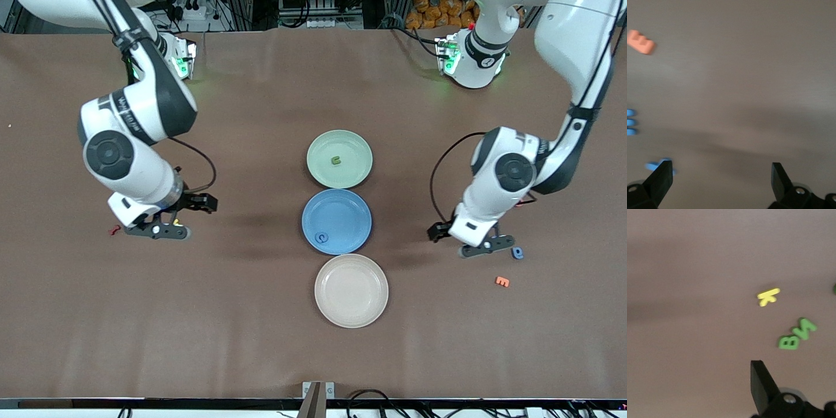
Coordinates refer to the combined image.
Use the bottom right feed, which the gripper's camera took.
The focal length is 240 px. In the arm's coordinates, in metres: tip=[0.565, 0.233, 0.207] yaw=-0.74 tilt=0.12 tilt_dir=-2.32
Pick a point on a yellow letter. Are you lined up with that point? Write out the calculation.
Yellow letter: pixel (768, 296)
Spot straight below the gripper: (689, 286)
Error right in the picture: about 0.124 m
Error up in the picture: about -0.018 m
Picture right, in the arm's axes = (cos(yaw), sin(yaw)) = (cos(-0.74), sin(-0.74)) = (0.738, -0.674)
Picture up, in the arm's axes = (-sin(yaw), cos(yaw)) = (0.674, 0.738)
Move = error right * picture right + error up * picture up = 0.124 * (0.738, -0.674) + (-0.018) * (0.674, 0.738) = (0.079, -0.097) m
Goal = tip + move = (0.565, 0.233) + (0.079, -0.097) = (0.644, 0.136) m
Distance to move = sqrt(0.079^2 + (-0.097)^2) = 0.125 m
Lined up (within 0.02 m)? 0.125 >= 0.02, so no
